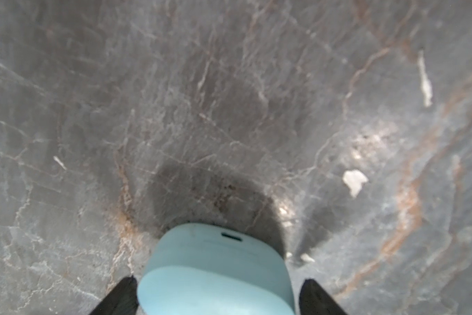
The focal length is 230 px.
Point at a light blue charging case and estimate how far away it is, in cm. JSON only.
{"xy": [214, 290], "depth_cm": 7.7}
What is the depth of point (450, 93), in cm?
6.6
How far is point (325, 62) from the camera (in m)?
0.067
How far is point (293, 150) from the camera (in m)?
0.080
